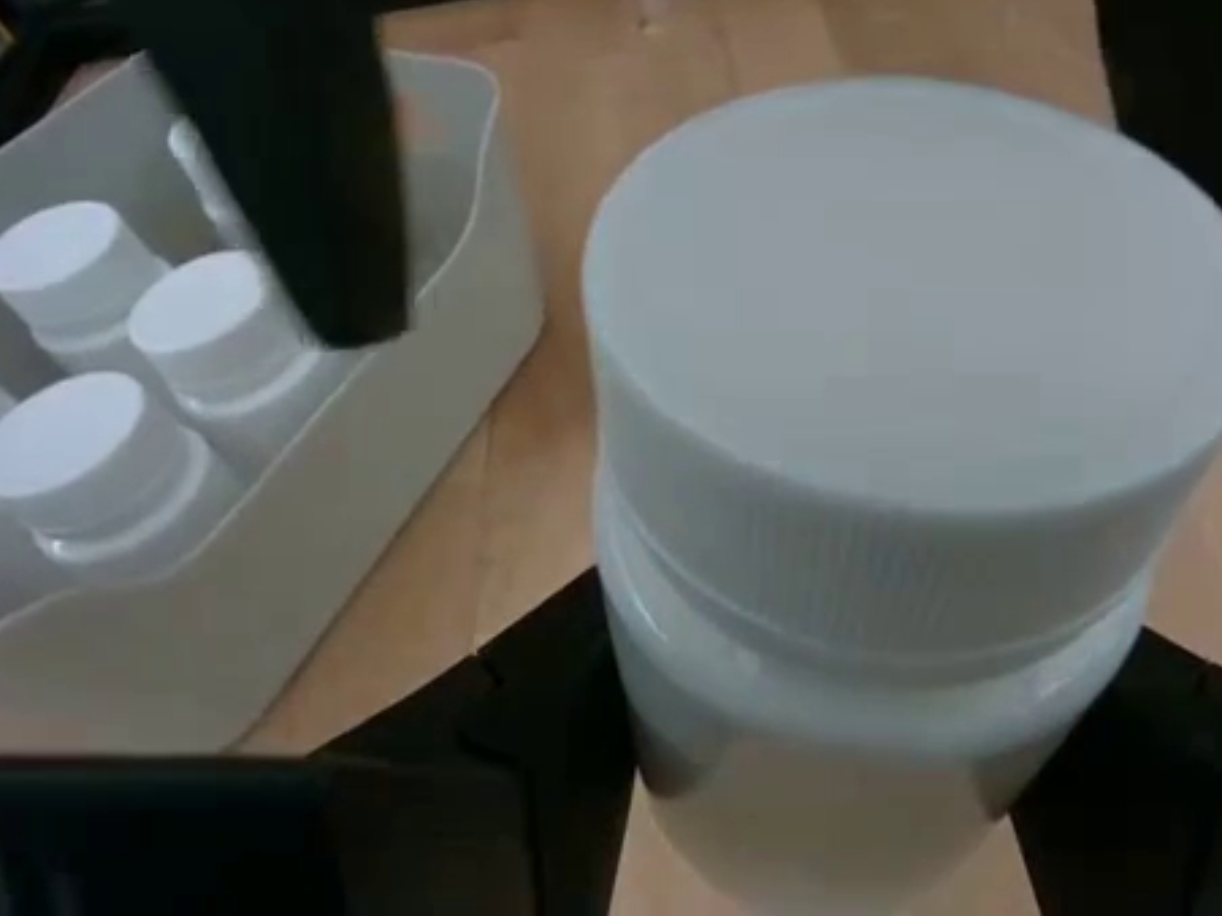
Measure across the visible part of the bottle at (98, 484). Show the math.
Actual size ≈ 3.9 cm
Edges: (38, 545), (168, 415)
Size in pixels = √((168 - 38)² + (545 - 415)²) = 184 px
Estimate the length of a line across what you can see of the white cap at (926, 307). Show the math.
Actual size ≈ 4.2 cm
Edges: (926, 82), (926, 665)
Size in pixels = 665 - 82 = 583 px
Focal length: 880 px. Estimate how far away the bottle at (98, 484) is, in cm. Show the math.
Distance = focal length × actual size / size in pixels = 880 × 3.9 / 184 = 18.7 cm
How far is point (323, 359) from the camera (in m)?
0.22
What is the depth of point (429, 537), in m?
0.25
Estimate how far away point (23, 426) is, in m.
0.19
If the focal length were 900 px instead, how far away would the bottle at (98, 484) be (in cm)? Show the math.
Distance = focal length × actual size / size in pixels = 900 × 3.9 / 184 = 19.1 cm
